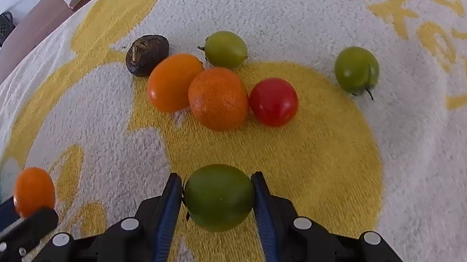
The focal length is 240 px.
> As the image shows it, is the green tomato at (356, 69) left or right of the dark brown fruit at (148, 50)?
right
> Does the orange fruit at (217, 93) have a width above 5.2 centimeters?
no
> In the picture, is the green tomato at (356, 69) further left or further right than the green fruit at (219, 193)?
right
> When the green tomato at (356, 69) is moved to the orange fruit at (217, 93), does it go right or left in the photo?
left
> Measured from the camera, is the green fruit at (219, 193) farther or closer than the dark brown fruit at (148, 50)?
closer
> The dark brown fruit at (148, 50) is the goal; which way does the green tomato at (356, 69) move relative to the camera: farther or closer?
farther
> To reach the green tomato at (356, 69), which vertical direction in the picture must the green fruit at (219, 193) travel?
up
